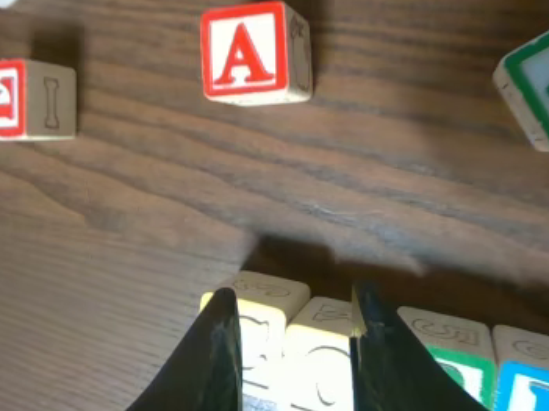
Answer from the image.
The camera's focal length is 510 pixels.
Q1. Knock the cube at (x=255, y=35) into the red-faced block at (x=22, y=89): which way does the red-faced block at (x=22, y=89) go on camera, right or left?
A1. left

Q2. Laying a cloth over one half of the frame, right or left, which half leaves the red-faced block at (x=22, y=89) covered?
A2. left

